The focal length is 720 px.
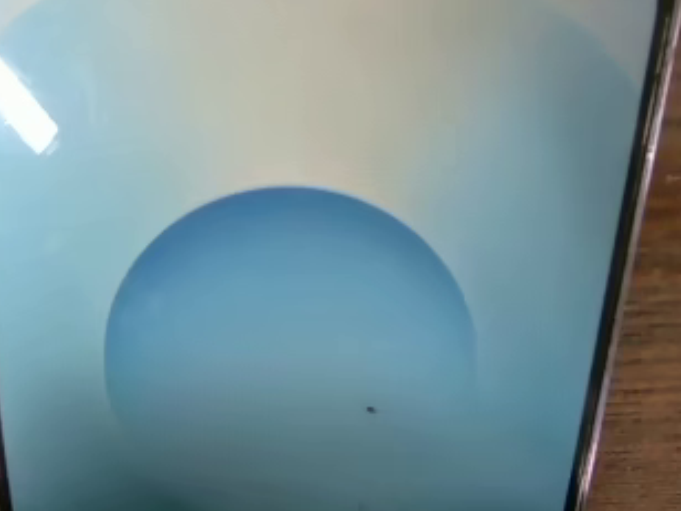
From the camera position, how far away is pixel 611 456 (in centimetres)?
10.8

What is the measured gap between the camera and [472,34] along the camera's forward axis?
6.8 centimetres

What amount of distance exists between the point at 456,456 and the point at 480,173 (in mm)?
31

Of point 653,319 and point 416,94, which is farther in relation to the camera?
point 653,319

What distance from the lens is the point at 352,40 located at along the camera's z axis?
2.66 inches

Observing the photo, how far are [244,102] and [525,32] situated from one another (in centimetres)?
2.7

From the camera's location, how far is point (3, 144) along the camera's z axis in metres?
0.07

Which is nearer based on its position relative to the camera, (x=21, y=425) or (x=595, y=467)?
(x=21, y=425)

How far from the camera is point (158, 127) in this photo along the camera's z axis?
6.8cm

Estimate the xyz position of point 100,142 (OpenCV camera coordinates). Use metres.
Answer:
(-0.023, -0.011, 0.068)

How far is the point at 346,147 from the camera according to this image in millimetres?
70

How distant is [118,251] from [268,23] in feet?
0.09

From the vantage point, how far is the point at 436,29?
68 mm

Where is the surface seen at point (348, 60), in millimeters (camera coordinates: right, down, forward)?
(1, -18, 68)

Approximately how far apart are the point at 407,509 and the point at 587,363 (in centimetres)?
2.5

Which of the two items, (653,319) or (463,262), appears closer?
(463,262)

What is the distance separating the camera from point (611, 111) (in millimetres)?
71

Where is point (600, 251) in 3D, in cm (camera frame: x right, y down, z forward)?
(2.6, 0.0, 7.5)

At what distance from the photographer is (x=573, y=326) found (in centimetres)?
7.6
